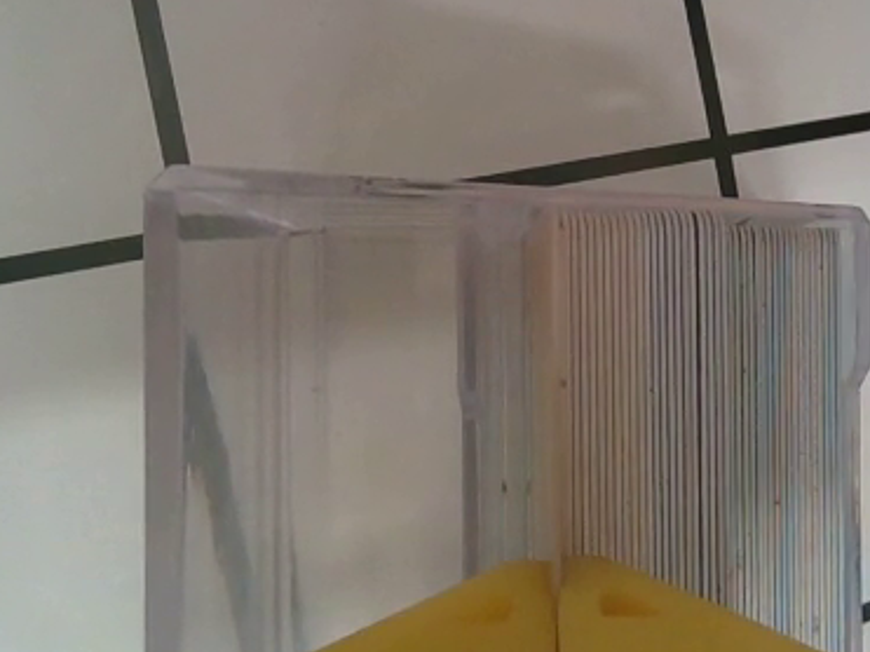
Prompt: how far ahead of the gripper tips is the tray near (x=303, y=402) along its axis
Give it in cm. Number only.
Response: 6

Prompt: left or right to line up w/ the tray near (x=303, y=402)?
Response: left

